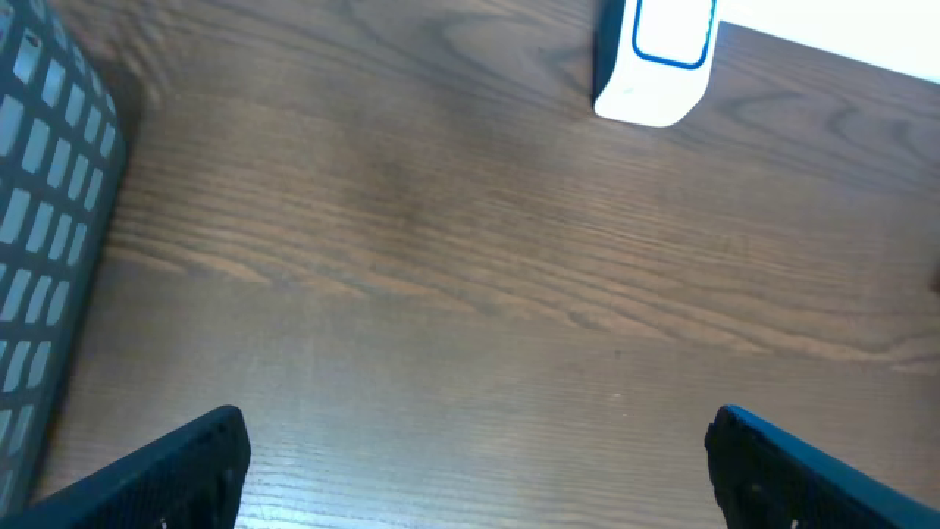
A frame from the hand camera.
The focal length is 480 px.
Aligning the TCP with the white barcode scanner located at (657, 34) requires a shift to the right.
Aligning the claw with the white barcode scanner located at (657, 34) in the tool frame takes 154 mm right and 71 mm up.
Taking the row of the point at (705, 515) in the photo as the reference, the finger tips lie above it.
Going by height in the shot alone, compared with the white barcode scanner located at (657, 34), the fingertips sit lower.
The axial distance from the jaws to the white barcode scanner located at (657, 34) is 375 mm.
